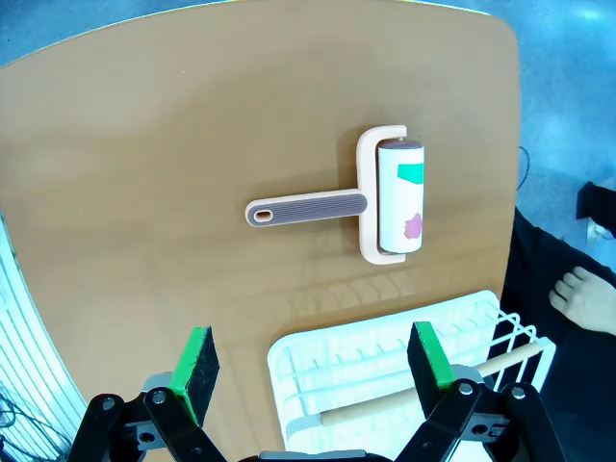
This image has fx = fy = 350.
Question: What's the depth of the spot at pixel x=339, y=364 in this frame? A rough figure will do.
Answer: Depth: 40 centimeters.

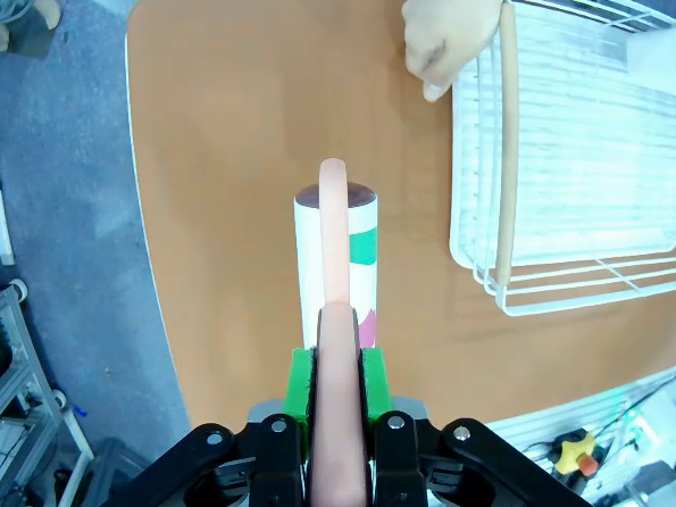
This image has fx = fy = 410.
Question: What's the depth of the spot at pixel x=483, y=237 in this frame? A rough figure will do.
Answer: Depth: 47 centimeters.

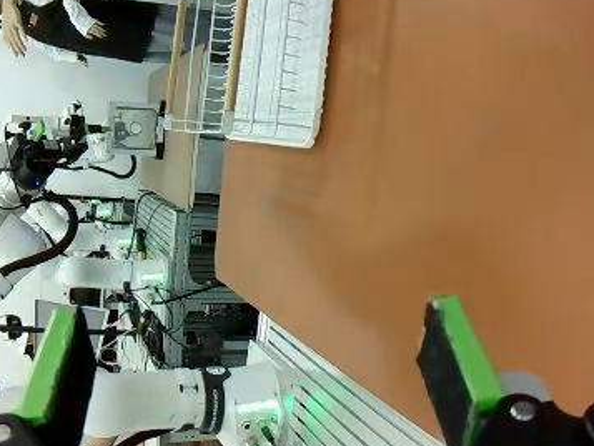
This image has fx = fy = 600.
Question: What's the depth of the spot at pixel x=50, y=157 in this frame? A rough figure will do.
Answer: Depth: 111 centimeters.

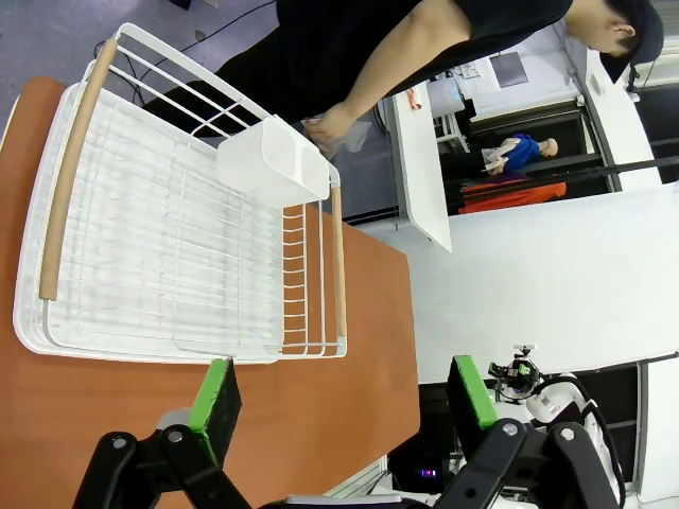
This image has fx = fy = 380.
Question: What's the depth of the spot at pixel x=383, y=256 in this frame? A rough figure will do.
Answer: Depth: 111 centimeters.

